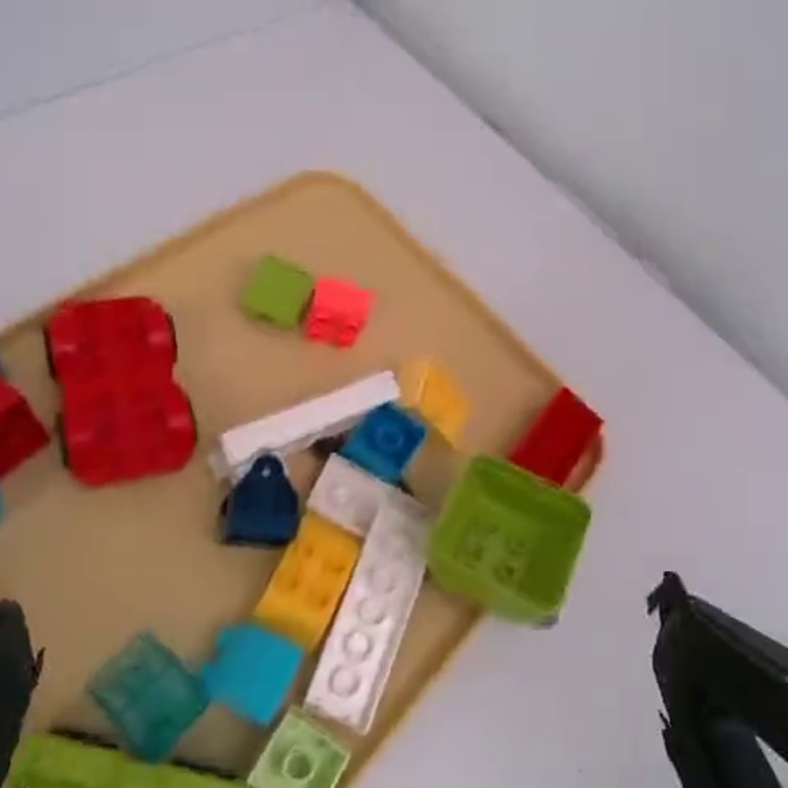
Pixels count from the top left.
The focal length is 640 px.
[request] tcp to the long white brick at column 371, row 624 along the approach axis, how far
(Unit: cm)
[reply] Roughly 14.9 cm ahead of the tips.
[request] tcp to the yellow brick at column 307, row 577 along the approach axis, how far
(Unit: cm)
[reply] Roughly 15.9 cm ahead of the tips.
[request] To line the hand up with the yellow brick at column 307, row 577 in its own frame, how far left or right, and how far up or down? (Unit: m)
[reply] It's 0.017 m left and 0.130 m down.
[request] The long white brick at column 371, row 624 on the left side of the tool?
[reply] no
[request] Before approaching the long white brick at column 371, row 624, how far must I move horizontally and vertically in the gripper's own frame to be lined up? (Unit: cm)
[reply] Shift 1.3 cm right and 15.0 cm down.
